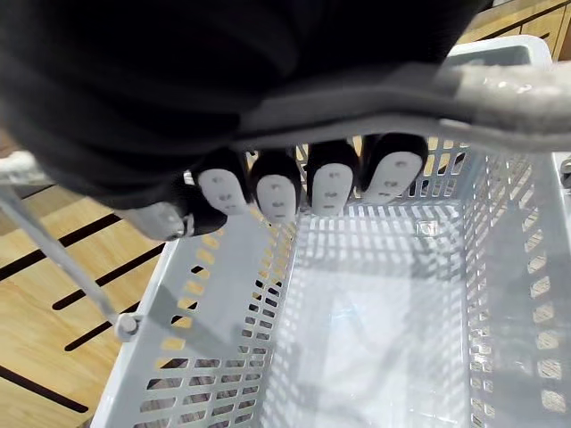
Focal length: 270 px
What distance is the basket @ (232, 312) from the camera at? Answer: ~296mm
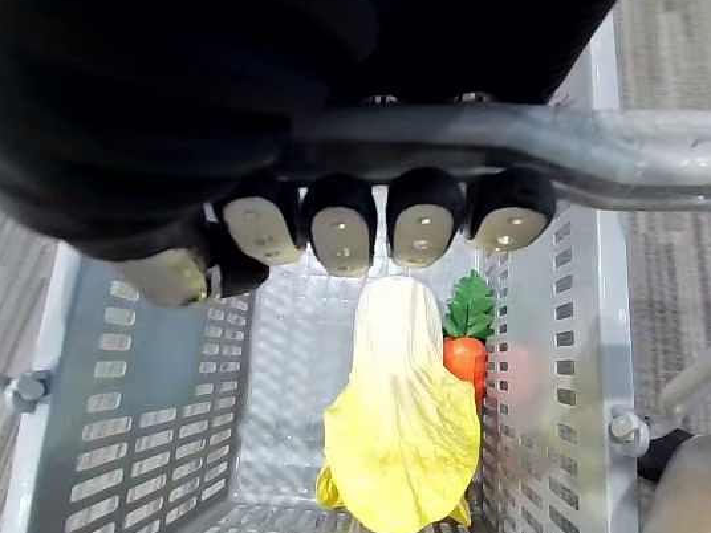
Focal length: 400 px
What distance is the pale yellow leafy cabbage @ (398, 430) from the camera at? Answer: ~276mm
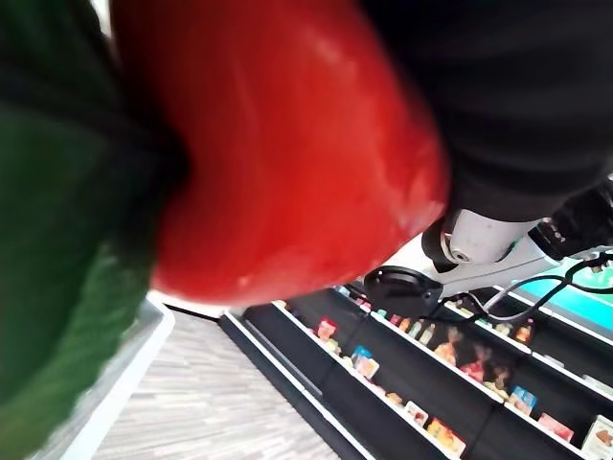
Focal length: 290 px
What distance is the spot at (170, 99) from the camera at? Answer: ~69mm
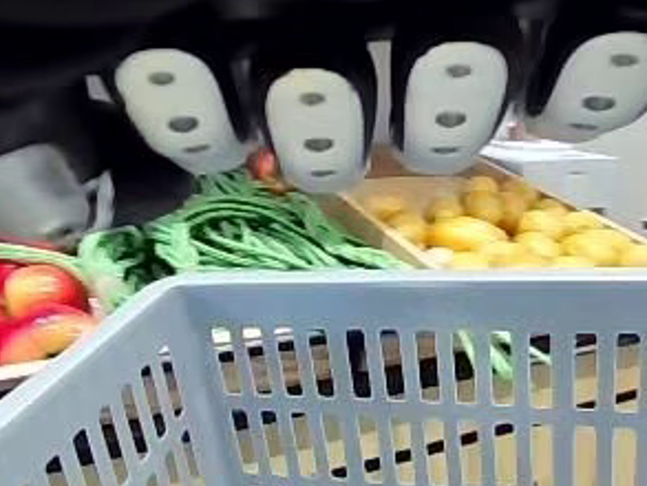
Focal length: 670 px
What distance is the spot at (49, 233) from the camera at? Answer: ~92mm
